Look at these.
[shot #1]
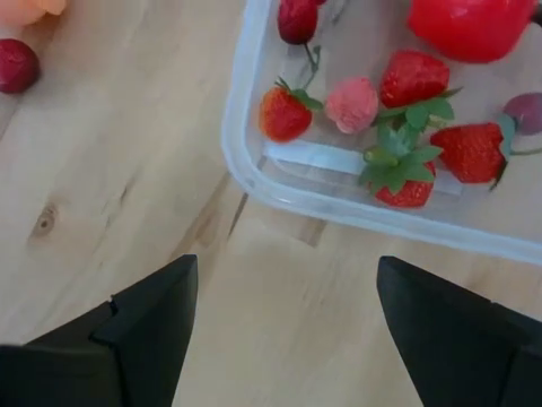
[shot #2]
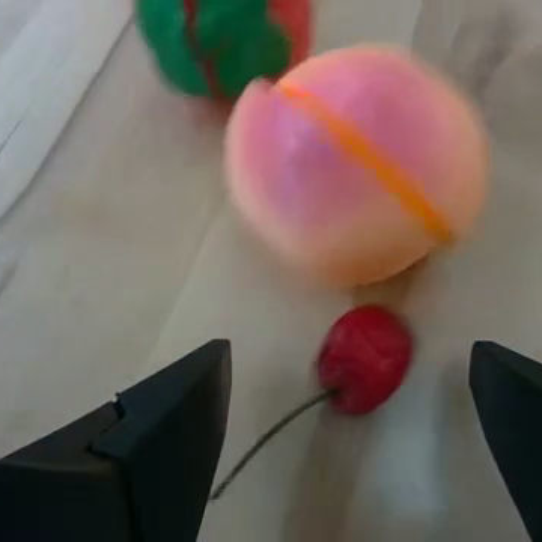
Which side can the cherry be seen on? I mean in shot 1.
left
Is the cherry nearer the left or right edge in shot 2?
right
